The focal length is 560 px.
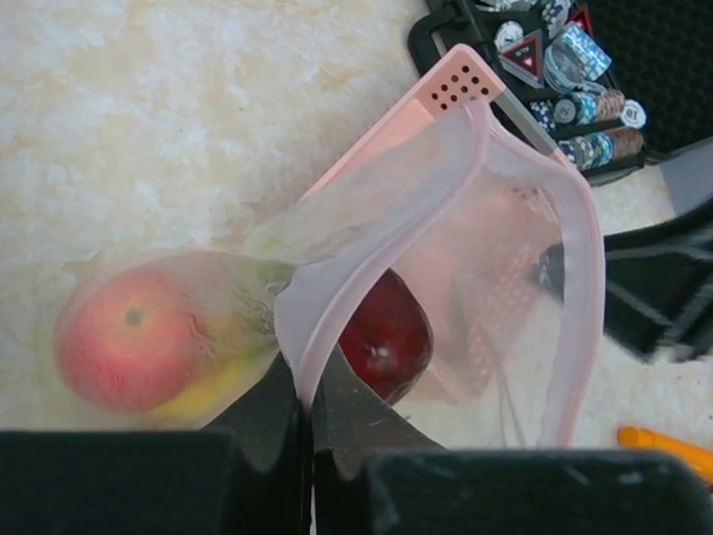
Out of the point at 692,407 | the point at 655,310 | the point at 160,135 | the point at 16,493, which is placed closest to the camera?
the point at 16,493

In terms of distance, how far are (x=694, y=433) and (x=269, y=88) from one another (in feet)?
2.076

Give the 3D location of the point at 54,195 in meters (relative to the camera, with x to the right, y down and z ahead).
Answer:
(-0.221, -0.053, 0.391)

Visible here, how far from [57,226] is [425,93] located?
38.4 cm

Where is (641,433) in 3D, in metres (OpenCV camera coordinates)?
(0.301, 0.177, 0.615)

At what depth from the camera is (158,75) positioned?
464 mm

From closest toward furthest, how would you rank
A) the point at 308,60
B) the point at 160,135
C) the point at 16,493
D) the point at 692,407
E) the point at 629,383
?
the point at 16,493, the point at 160,135, the point at 308,60, the point at 629,383, the point at 692,407

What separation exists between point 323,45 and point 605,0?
0.416 m

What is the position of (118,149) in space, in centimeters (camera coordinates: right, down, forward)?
(-18.9, -9.3, 42.6)

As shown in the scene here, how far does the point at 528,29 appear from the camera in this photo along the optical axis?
67.6 centimetres

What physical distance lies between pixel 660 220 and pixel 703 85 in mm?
178

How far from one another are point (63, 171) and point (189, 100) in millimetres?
127

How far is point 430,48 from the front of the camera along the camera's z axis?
0.632 m

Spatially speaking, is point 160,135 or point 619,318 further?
point 160,135

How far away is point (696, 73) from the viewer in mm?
729

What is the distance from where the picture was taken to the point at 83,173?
16.01 inches

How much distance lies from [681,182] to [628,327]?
63.7cm

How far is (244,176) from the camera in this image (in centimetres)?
47.9

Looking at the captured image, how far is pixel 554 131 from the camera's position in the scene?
64.4cm

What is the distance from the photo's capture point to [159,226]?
16.77 inches

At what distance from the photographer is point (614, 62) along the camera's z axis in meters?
0.744

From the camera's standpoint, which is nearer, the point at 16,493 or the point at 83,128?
the point at 16,493

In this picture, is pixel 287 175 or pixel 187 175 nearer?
pixel 187 175
